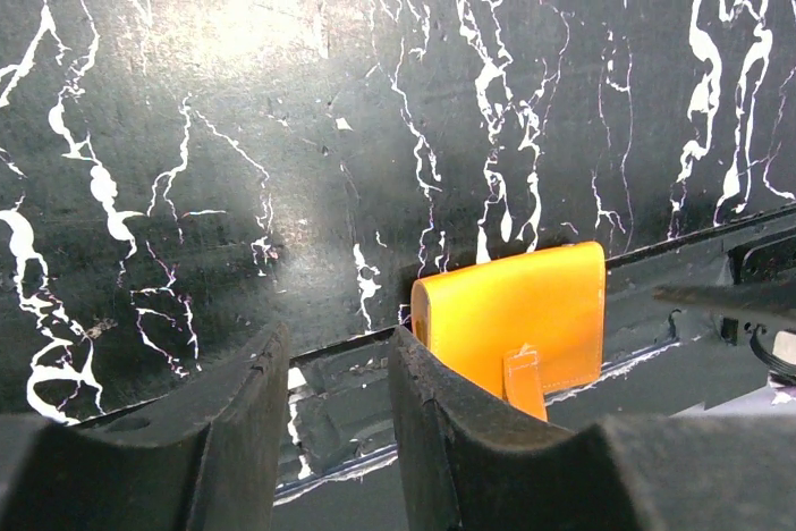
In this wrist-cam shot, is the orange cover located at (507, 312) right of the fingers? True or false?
true
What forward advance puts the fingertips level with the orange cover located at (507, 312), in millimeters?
54 mm
